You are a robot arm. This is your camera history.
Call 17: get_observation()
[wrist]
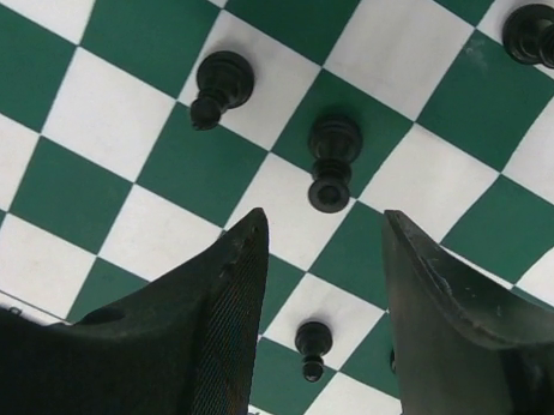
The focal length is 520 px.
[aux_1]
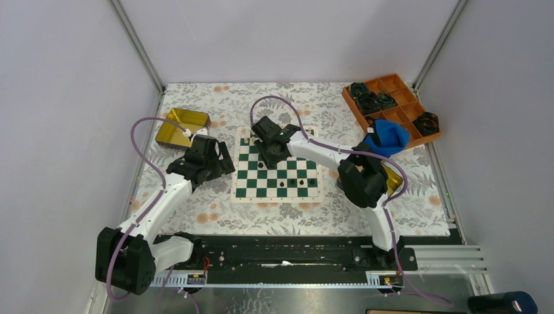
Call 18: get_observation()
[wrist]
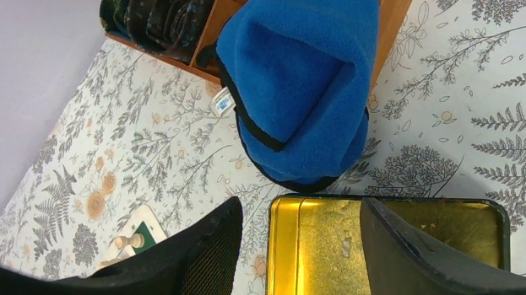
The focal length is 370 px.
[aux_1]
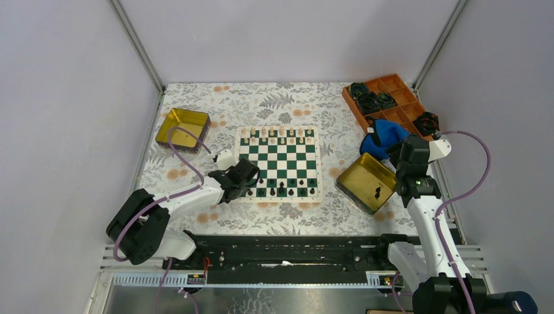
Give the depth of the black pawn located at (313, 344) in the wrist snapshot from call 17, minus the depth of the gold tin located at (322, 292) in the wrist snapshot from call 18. -11.1cm.
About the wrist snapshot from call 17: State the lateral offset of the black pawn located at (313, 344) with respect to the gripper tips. Left by 0.5cm.
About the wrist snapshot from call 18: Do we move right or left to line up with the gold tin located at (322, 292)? Right.
